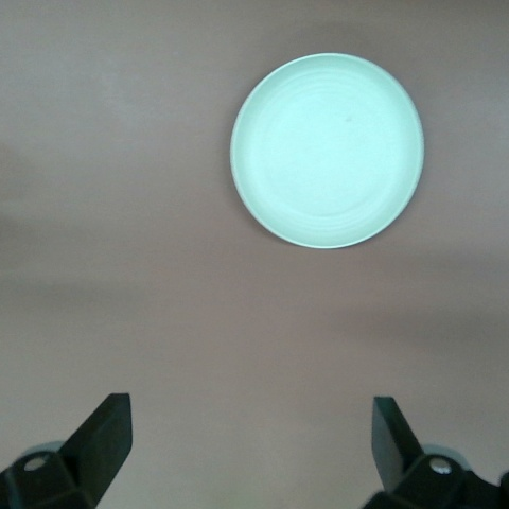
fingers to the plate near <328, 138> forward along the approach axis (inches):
14.0
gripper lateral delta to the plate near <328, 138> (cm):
right 7.0
